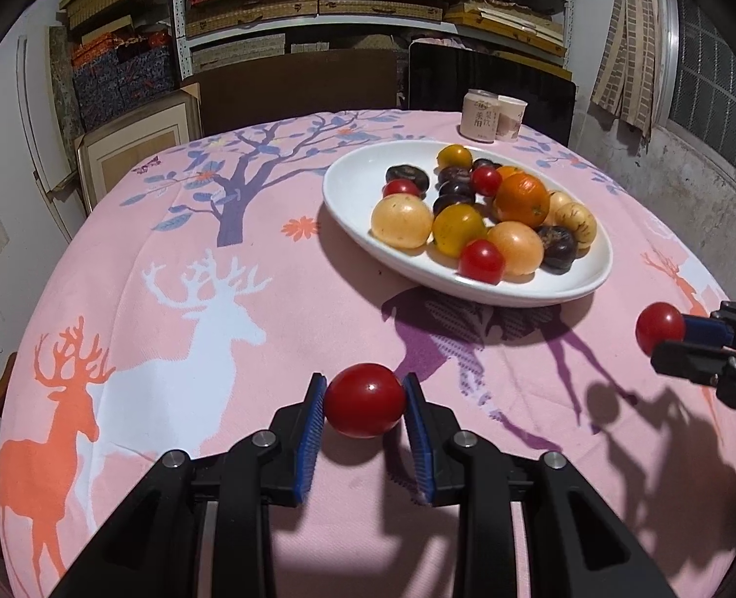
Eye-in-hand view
From where the camera stands, is pixel column 482, row 168 or pixel column 220, row 408 closer?
=> pixel column 220, row 408
Camera distance of pixel column 366, row 179, in cm?
=> about 27.1cm
Please compute the straight-line distance between pixel column 257, row 179 and pixel column 220, row 408. [cm]
=> about 26.0cm
Pixel column 257, row 179 nearer to the lens than pixel column 566, row 264?
=> no
What's the camera depth reading for pixel column 564, row 254, in cm?
=> about 19.3cm
Check whether the distance from the camera to pixel column 111, row 303 is below 28cm.
=> yes
Measure pixel column 366, row 179 to pixel column 482, row 168, straight line. [cm]
=> about 10.8cm
